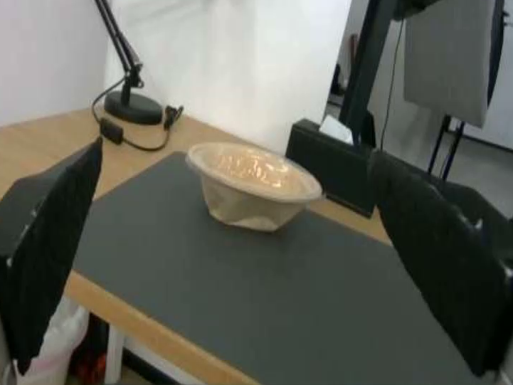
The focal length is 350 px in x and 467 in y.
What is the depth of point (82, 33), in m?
1.09
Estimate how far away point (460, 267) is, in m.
0.09
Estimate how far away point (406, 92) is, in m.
2.02
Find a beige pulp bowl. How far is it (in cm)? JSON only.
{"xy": [256, 190], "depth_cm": 47.5}
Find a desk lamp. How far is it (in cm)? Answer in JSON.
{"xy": [128, 106], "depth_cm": 84.2}
